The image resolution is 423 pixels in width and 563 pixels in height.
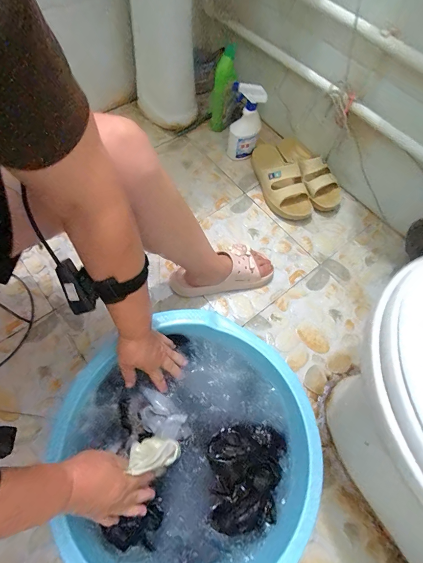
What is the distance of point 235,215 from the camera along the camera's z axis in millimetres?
854

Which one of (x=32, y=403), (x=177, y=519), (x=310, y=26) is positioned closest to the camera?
(x=177, y=519)

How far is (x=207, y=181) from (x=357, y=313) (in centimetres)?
55.4

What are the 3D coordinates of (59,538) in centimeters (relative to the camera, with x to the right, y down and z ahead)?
(-19.7, 33.6, 39.3)

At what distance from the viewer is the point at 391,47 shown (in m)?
0.610

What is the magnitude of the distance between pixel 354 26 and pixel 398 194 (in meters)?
0.393

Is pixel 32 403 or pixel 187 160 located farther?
pixel 187 160

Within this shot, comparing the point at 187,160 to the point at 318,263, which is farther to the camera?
the point at 187,160

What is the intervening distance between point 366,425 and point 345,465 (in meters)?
0.087

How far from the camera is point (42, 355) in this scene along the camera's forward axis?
2.169ft

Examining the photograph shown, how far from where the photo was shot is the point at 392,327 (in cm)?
29.9

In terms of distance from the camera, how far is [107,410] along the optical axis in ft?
1.609

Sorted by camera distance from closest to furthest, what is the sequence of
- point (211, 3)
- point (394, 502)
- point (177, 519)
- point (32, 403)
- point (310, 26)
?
point (177, 519) < point (394, 502) < point (32, 403) < point (310, 26) < point (211, 3)

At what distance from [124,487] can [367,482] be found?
0.463 m

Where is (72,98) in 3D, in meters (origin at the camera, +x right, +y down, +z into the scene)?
(-0.115, -0.151, 0.248)

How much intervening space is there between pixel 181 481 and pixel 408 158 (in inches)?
32.35

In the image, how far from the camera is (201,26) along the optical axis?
91.3cm

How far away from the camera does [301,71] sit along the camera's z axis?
0.778 metres

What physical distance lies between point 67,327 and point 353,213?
81.5 cm

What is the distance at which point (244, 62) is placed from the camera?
892 mm

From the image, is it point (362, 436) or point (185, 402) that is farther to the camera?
point (362, 436)

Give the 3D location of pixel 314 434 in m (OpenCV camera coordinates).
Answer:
(0.162, 0.241, 0.473)

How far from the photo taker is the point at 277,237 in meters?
0.833
